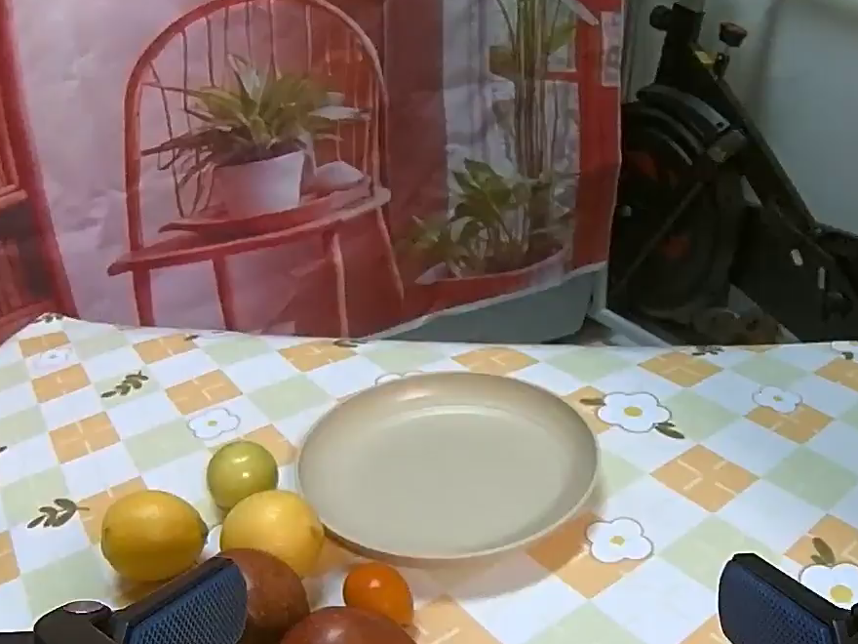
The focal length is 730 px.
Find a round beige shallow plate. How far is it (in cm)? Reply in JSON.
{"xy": [426, 463], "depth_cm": 50.0}
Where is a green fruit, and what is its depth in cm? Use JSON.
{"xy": [242, 467], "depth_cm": 44.9}
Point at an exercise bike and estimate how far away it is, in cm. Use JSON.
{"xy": [691, 238], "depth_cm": 143.3}
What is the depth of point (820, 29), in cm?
128.5
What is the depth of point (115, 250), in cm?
93.4
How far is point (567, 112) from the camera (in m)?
1.291
